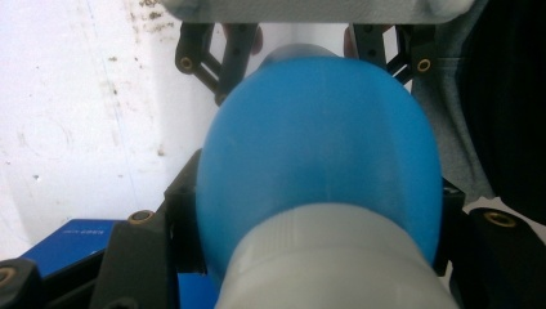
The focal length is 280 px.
The pale grey cap @ (334, 271) appears at a camera distance of 2 inches.
The straight-line distance between the spot at (75, 218) and the spot at (318, 129) is 15 inches.
In this image, the depth of the spot at (318, 129) is roughly 3 inches.
